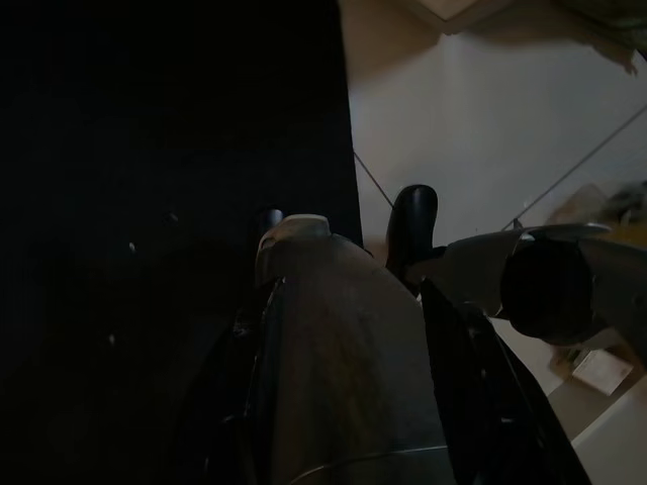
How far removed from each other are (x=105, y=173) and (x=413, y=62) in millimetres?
477

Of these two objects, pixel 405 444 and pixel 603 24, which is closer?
pixel 405 444

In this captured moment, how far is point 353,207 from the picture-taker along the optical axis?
641mm

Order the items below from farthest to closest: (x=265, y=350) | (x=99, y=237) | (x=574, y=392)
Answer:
(x=574, y=392)
(x=99, y=237)
(x=265, y=350)

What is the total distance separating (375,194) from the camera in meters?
0.65

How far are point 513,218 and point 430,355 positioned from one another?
2.235ft

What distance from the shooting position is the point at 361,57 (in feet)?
1.97

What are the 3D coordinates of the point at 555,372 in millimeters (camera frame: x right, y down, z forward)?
(458, 259, 797)

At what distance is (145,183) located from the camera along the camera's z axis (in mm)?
555

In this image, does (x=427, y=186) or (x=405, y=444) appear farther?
(x=427, y=186)

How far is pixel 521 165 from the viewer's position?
69.4 centimetres

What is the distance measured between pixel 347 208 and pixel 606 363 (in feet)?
1.80

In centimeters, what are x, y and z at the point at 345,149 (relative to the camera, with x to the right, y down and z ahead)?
(3.1, -14.3, 62.0)

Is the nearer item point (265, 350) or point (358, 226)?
point (265, 350)

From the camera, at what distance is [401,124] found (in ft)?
2.08

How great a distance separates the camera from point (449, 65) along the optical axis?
0.63m

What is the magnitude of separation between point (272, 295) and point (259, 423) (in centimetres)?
3.3

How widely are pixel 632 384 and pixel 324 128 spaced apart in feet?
2.33

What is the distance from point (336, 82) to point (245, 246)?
10.96 inches

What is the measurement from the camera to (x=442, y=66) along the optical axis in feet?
2.07

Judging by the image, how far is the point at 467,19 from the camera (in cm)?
54.4

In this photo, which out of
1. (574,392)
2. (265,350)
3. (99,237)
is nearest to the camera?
(265,350)

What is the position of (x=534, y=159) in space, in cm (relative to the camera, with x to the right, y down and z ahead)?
(36.3, -14.5, 69.8)
